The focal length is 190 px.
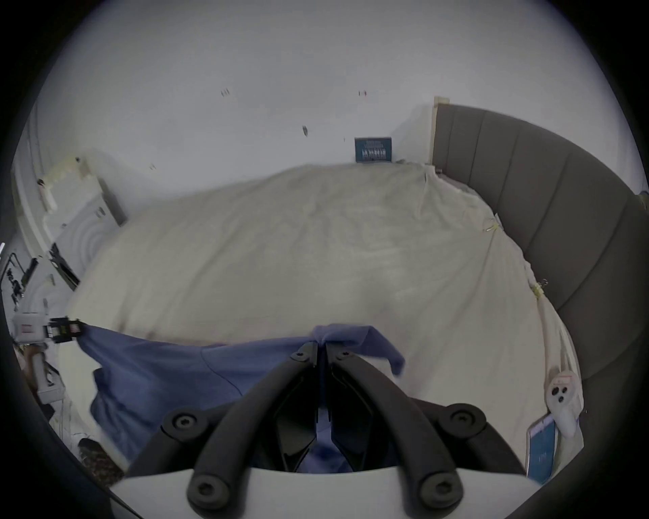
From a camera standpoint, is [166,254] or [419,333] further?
[166,254]

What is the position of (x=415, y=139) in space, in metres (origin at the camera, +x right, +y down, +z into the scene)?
(0.440, -0.585, 0.747)

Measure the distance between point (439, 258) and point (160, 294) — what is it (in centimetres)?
63.5

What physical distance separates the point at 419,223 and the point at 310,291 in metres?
0.296

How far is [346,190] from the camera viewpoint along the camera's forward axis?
57.4cm

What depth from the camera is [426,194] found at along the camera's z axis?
1.624ft

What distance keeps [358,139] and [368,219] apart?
56.9 cm

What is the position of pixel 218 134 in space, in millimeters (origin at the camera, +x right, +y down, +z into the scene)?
(-525, -619, 719)

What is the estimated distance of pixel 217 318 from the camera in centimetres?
30.6

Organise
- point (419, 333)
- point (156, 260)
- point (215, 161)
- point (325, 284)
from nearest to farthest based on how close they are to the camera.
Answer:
point (419, 333) → point (325, 284) → point (156, 260) → point (215, 161)

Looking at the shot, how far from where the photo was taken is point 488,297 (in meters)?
0.245

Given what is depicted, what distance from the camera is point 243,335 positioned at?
28.1cm

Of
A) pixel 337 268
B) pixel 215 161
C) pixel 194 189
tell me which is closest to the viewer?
pixel 337 268

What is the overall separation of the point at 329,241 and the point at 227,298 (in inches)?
9.47

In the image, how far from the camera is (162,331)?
28.7 centimetres

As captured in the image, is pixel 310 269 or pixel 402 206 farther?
pixel 402 206

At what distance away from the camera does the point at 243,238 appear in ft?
1.519

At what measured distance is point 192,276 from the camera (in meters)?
0.386

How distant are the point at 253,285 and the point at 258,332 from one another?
10.0 cm

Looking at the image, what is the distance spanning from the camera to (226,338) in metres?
0.279

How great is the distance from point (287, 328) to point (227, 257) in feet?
0.809

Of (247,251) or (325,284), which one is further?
(247,251)

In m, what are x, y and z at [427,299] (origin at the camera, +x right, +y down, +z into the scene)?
(0.164, 0.064, 0.274)
